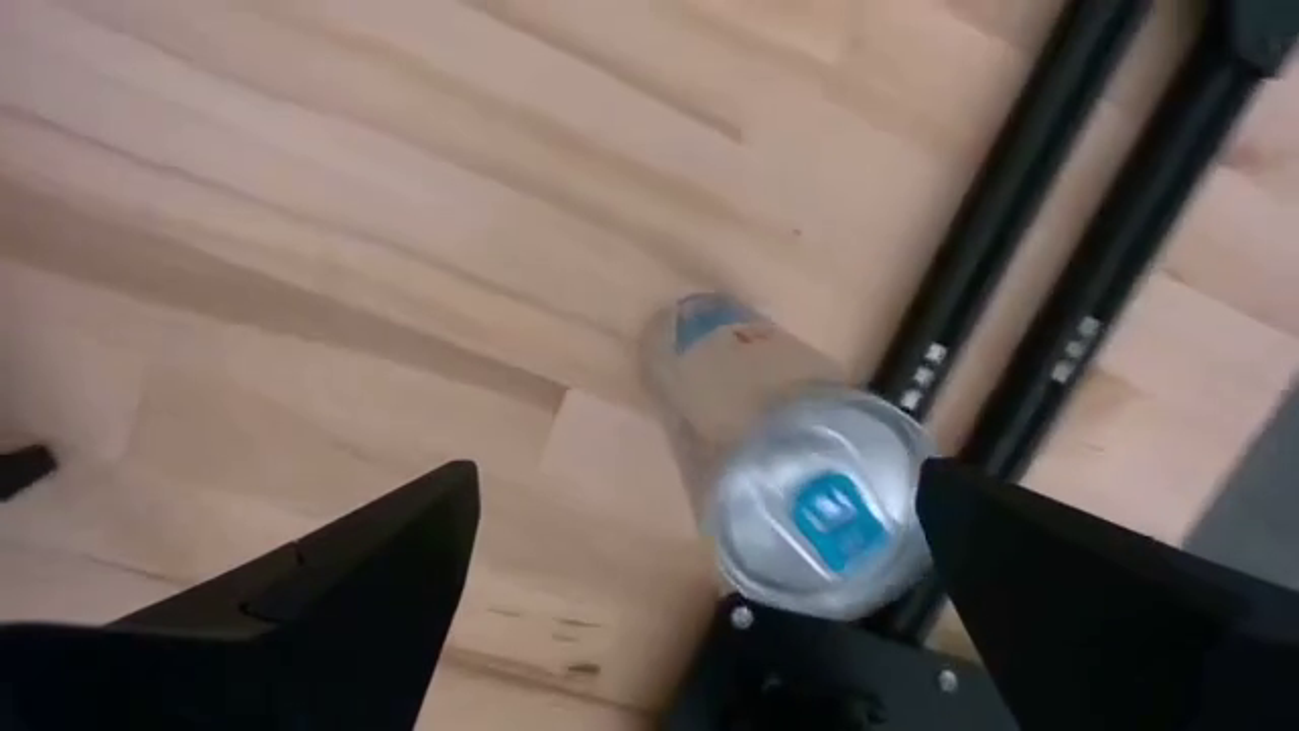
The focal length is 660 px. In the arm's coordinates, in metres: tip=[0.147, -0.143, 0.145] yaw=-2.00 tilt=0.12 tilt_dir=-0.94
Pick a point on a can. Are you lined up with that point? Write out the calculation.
Can: pixel (800, 449)
Where the gripper would land: (647, 316)
Gap right in the image: about 0.023 m
Gap up in the image: about -0.005 m
Image right, in the arm's axes = (cos(yaw), sin(yaw)) = (cos(-2.00), sin(-2.00)) = (-0.416, -0.909)
Image up, in the arm's axes = (-sin(yaw), cos(yaw)) = (0.909, -0.416)
Move = gap right * image right + gap up * image up = 0.023 * (-0.416, -0.909) + (-0.005) * (0.909, -0.416) = (-0.014, -0.019) m
New position = tip + move = (0.147, -0.143) + (-0.014, -0.019) = (0.133, -0.162) m
Length of the move = sqrt((-0.014)^2 + (-0.019)^2) = 0.024 m
Lined up (within 0.02 m)? 0.024 >= 0.02, so no
